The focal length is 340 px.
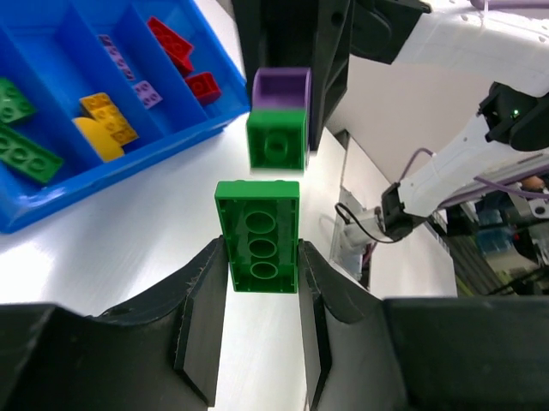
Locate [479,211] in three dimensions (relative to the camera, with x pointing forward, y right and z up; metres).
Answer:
(1.650, 0.996, -0.029)

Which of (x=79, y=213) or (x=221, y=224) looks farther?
(x=79, y=213)

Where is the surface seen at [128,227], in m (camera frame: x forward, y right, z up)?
(0.376, -0.168, -0.024)

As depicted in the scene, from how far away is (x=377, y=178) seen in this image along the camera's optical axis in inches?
36.37

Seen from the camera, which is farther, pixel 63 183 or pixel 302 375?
pixel 302 375

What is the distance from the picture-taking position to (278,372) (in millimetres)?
453

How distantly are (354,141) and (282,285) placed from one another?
0.788 meters

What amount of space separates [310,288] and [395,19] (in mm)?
298

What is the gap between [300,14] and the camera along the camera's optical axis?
23.2cm

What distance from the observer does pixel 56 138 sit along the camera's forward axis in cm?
33.2

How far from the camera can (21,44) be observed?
1.172ft

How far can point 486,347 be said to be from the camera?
0.101ft

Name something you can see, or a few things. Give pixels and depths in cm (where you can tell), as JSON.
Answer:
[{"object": "blue bin", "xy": [111, 175]}, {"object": "green brick", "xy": [257, 231], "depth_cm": 13.6}]

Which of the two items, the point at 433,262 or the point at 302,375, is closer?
the point at 302,375

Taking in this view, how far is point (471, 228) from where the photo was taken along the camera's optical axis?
1.698 metres

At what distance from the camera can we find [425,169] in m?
0.539

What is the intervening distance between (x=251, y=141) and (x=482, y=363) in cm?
16.9

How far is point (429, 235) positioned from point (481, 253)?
3.978 metres
